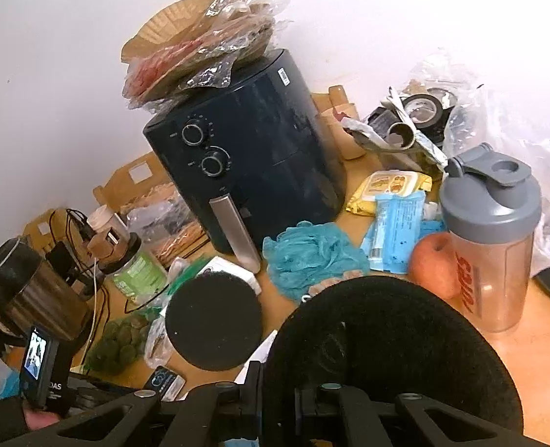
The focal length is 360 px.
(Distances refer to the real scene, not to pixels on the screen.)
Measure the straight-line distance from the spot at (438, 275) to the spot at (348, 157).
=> Close to 43.4 cm.
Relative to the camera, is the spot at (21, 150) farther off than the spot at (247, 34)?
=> yes
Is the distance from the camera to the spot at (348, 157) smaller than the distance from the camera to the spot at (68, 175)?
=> yes
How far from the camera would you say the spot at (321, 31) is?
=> Roughly 72.7 cm from the viewpoint.
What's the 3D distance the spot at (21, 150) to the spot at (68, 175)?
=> They're about 24.1 cm apart.
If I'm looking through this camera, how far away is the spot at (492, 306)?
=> About 30.3 cm from the camera.
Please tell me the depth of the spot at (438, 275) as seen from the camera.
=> Depth: 37.9 cm.
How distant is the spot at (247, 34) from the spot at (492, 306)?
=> Roughly 42.1 cm.
